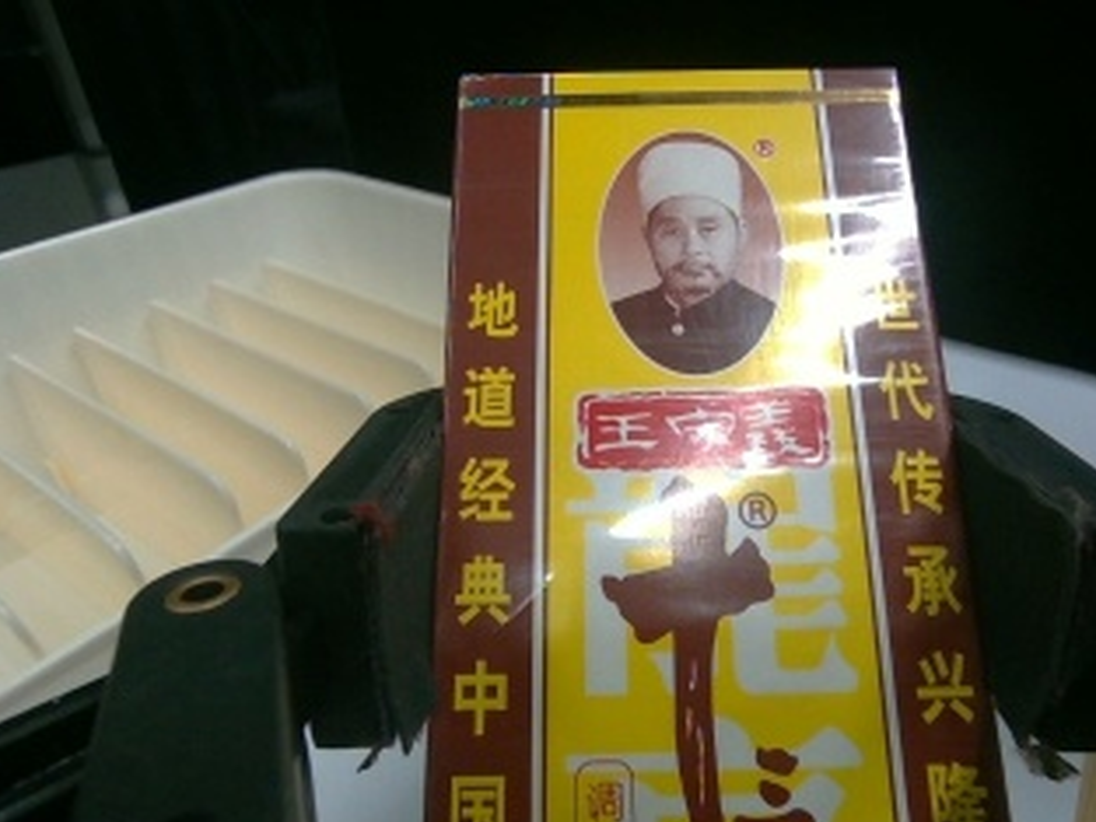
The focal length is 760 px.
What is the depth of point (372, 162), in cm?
134.2
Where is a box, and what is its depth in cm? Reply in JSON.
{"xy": [709, 673], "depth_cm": 6.8}
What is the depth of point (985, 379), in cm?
38.1
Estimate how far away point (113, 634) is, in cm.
17.8
